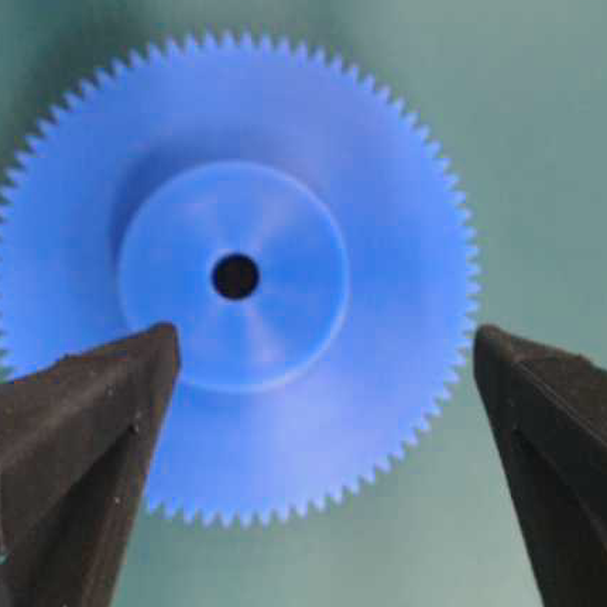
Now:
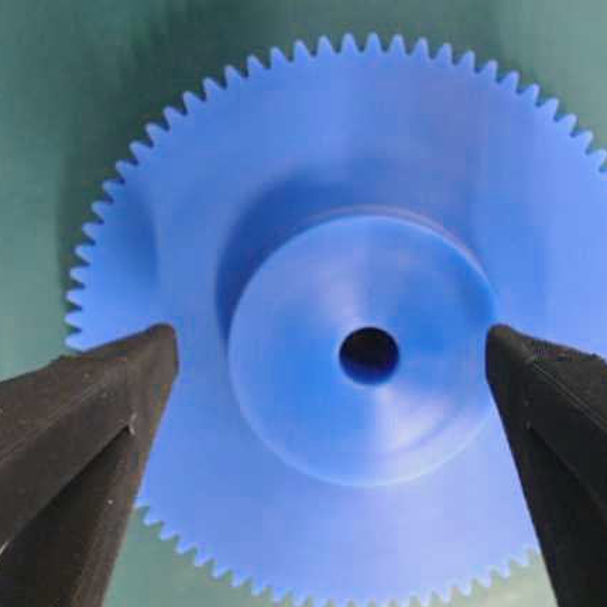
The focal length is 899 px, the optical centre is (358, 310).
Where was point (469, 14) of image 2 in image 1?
[308, 35]
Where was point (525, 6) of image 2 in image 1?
[351, 27]
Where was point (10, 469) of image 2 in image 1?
on the gripper
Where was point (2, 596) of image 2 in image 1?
on the gripper
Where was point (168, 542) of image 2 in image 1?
hidden
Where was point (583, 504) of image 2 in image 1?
on the gripper
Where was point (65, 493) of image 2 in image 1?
on the gripper
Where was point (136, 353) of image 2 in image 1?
on the gripper
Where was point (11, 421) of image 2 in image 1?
on the gripper
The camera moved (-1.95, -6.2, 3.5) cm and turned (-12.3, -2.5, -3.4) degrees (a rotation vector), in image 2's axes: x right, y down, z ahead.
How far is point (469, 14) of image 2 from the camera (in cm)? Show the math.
Same point in image 1: (308, 35)
Lens distortion: small
Corrected for the turn = (308, 35) rotated by (12.3, 2.5, 3.4) degrees = (369, -196)
Parallax in y = -196 - 14 = -210 px
Pixels from centre = -196 - 310 = -506 px
Depth = (focal length × move down - pixels from centre × move ahead) / parallax = (899 × (-6.2) - (-506) × 3.5) / (-210) = (-5573.8 - (-1771)) / (-210) = -3802.8 / (-210) = 18.1 cm
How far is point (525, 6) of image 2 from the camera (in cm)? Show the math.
Same point in image 1: (351, 27)
Lens distortion: small
Corrected for the turn = (351, 27) rotated by (12.3, 2.5, 3.4) degrees = (416, -203)
Parallax in y = -203 - 6 = -209 px
Pixels from centre = -203 - 310 = -513 px
Depth = (focal length × move down - pixels from centre × move ahead) / parallax = (899 × (-6.2) - (-513) × 3.5) / (-209) = (-5573.8 - (-1795.5)) / (-209) = -3778.3 / (-209) = 18.1 cm
